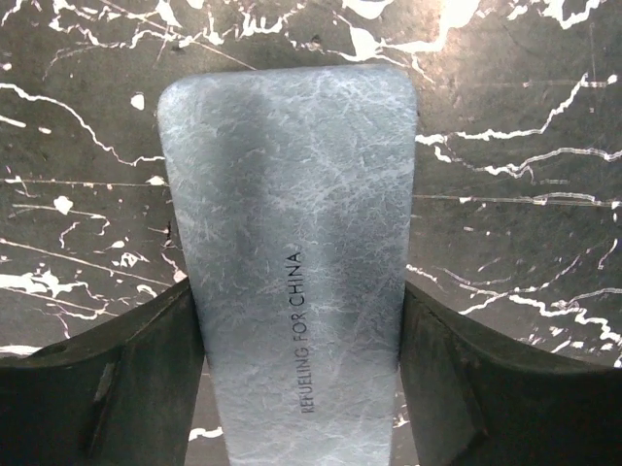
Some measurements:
Q: Please tell me the depth of point (244, 88) as seen from the camera. I need it in cm. Roughly is fine.
A: 9 centimeters
Q: Does point (187, 422) sit beyond the 25 centimeters mark from the camera?
A: No
Q: How far is the case at pixel (292, 194) located from point (567, 343)? I need it in cm. Roughly is fine.
A: 16 centimeters
Q: Where along the depth axis is the case at pixel (292, 194), counting from the camera? I need it in cm. Roughly is fine.
A: 10 centimeters
Q: From where this photo was taken, how far away is point (301, 118)? I need it in cm. Roughly is fine.
A: 9 centimeters
Q: Which of point (183, 446) and point (95, 198) is at the front, depth-wise?
A: Point (183, 446)
